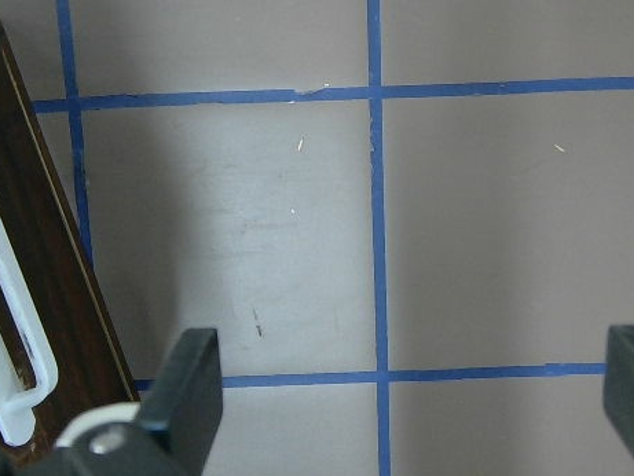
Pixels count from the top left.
How far in front of the end effector tip, along its axis, is the white handle at (11, 403)? Measure in inches. Tell me briefly.
The white handle at (11, 403): 7.0 in.
I'm aiming for the white handle at (11, 403): left or right from here? Tell me briefly.
From what I can see, left.
Determine, in the wrist camera frame, whether the TCP must shift up or down to point straight at the white handle at (11, 403). Answer in a sentence.
Shift down, then it points at the white handle at (11, 403).
